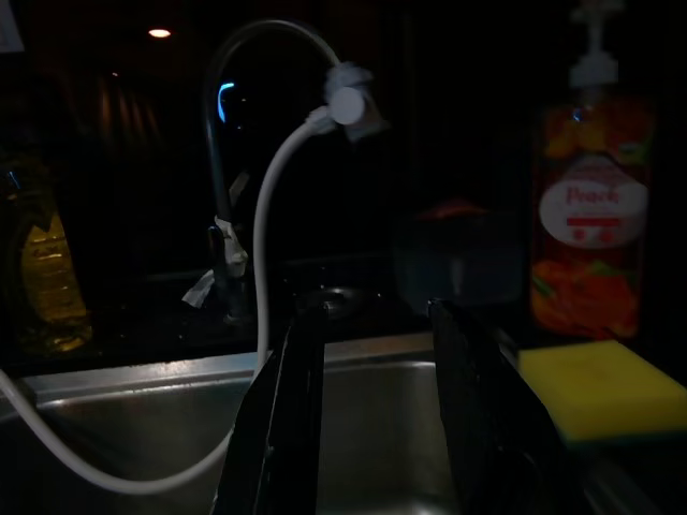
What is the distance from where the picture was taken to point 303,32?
1.261ft

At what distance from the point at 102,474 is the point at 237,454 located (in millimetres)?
453

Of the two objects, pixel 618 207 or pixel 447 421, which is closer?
pixel 447 421

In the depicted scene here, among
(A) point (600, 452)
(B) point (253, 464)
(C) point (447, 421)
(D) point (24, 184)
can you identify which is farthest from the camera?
(D) point (24, 184)

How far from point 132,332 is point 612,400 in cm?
47.9

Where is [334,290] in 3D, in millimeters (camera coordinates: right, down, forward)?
(-11, 53, 531)

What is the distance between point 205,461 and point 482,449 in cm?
44.6

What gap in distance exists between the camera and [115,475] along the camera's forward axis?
1.439 ft

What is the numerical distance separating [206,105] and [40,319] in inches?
12.16

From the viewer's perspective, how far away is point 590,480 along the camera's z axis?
0.273m

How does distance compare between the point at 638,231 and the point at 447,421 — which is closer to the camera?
the point at 447,421

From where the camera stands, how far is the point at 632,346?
381mm

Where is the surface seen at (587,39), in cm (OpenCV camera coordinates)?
(20.7, -17.5, 36.9)

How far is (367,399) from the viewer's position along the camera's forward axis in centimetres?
45.2

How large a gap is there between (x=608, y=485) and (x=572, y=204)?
0.715 feet

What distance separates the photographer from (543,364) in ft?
1.058

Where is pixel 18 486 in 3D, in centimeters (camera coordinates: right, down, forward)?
(-31.5, 23.5, 42.2)

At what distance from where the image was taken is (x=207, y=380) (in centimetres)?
44.8

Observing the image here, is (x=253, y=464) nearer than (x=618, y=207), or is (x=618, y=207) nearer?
(x=253, y=464)

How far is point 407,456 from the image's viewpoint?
1.513ft

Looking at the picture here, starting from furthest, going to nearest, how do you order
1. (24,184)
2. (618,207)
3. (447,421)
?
(24,184)
(618,207)
(447,421)

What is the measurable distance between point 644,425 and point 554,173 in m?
0.206

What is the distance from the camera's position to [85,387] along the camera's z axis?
44.7 centimetres
